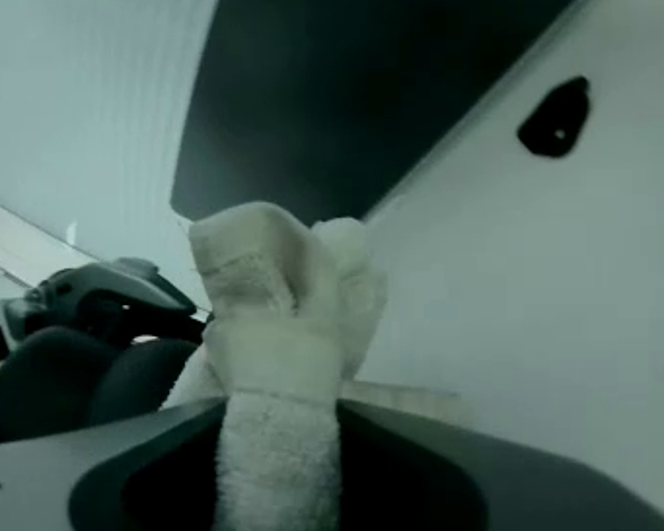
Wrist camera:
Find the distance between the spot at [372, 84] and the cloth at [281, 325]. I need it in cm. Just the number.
24.2

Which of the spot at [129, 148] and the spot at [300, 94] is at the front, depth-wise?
spot at [300, 94]

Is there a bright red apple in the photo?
No, there is no red apple in view.

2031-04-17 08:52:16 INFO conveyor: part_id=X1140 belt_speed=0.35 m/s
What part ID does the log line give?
X1140

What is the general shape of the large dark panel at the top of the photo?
Roughly rectangular

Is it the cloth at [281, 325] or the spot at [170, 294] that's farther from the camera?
spot at [170, 294]

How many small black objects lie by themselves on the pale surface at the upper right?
There is one.

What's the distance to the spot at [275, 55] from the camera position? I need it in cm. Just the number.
22.4

